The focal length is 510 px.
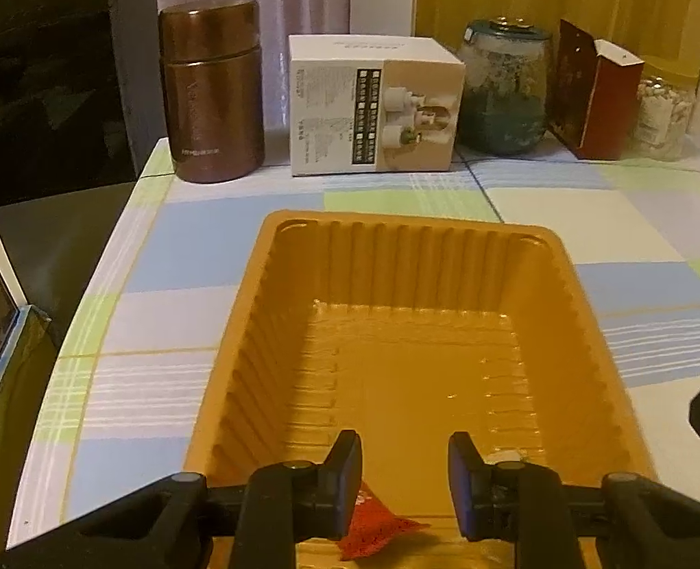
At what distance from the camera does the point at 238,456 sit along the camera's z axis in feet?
0.770

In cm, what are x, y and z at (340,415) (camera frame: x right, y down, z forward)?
(-0.7, 8.0, 30.8)

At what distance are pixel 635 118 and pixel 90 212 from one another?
34.14 inches

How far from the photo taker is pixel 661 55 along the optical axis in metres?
0.648

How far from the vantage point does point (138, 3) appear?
2.363 ft

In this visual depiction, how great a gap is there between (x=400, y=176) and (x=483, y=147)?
0.127m

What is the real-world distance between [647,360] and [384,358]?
19.9 cm

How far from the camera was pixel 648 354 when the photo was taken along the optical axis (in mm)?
341

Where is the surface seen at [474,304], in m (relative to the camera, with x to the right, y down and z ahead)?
(0.094, 0.015, 0.380)

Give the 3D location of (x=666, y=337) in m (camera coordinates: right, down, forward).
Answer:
(0.253, 0.040, 0.353)

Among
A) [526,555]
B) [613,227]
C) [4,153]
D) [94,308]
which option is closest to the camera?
[526,555]

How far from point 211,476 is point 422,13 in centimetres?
61.0

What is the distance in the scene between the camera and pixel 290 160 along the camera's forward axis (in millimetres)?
544

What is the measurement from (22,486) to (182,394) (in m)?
0.128

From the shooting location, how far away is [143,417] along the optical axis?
0.999 feet

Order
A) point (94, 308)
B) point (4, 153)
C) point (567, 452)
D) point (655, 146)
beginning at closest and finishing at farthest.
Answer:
point (567, 452) < point (94, 308) < point (655, 146) < point (4, 153)

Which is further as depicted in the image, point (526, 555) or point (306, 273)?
point (306, 273)

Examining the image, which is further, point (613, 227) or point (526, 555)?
point (613, 227)

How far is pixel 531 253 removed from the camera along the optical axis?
0.355m

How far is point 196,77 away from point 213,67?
2.0cm

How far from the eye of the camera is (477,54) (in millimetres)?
545

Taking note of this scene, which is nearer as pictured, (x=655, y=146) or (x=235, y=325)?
(x=235, y=325)

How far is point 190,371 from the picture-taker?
1.101 ft
